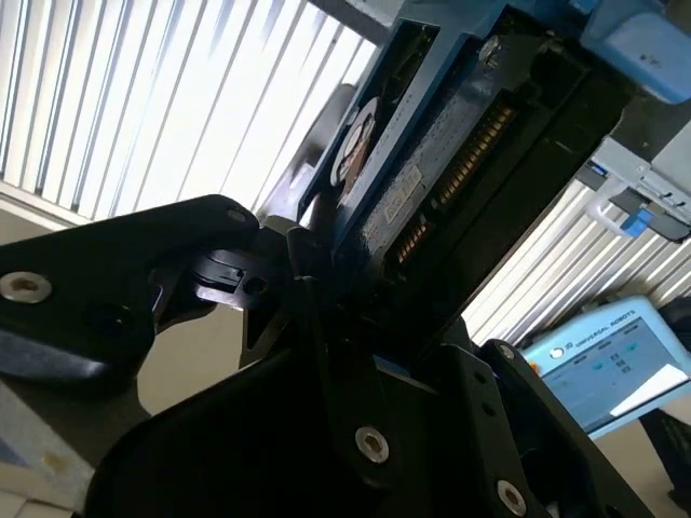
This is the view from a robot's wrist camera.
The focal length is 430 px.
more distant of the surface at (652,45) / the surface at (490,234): the surface at (490,234)
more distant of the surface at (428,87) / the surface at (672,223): the surface at (672,223)
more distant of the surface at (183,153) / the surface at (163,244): the surface at (183,153)
